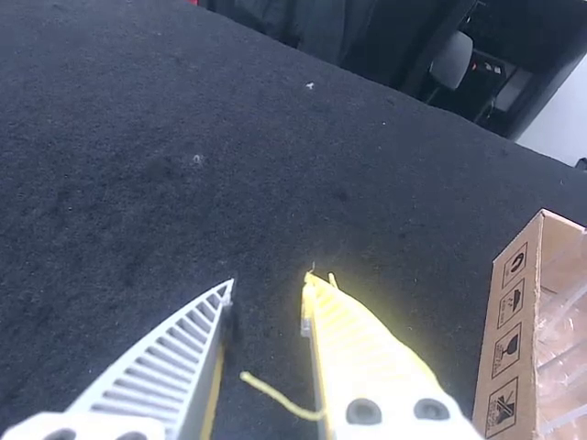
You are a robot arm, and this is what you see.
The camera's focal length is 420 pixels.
Which is closer to where the photo was taken from, the spot at pixel x=94, y=95 or the spot at pixel x=314, y=110?
spot at pixel x=94, y=95
Could you estimate how far the spot at pixel x=559, y=385 is from the camera? (Unit: m) A rough figure will do. Number only.
0.23
camera to the spot at pixel x=101, y=419 distance pls
(Unit: m) A rough figure will do. Number only.
0.07
How long would a straight line from the spot at pixel x=286, y=66 to the spot at pixel x=94, y=95 be? (Unit: m) A rough figure will do. Number only.
0.19
Estimate depth: the spot at pixel x=333, y=233. (Unit: m) A rough figure will do. Number only.
0.28
